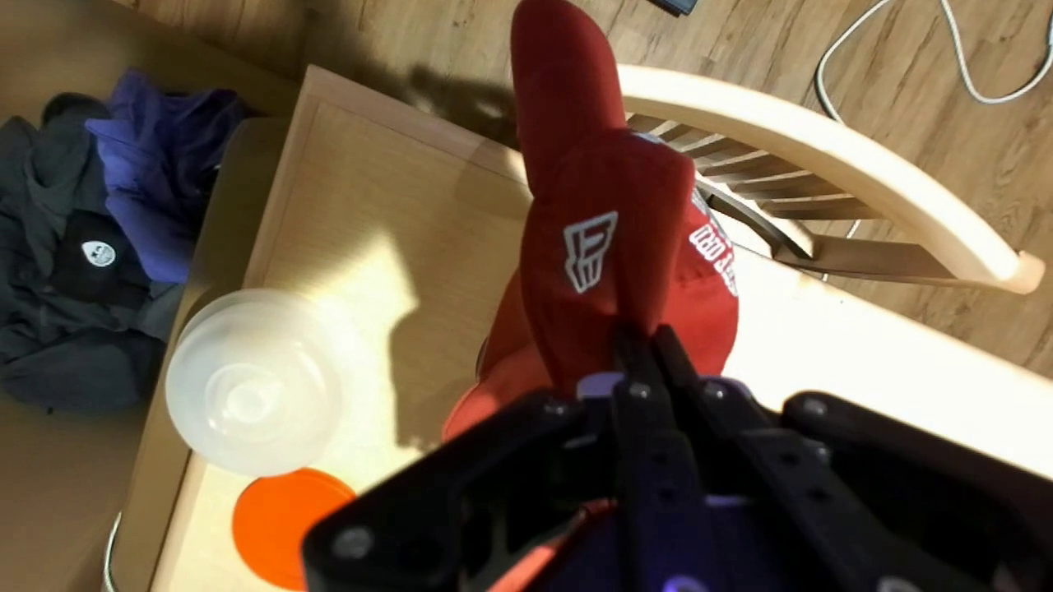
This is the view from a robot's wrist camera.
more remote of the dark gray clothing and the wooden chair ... dark gray clothing
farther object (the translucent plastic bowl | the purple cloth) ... purple cloth
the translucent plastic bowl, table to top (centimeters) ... 6.4
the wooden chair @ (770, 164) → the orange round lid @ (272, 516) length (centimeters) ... 65.9
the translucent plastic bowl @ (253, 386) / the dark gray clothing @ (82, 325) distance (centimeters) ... 42.1
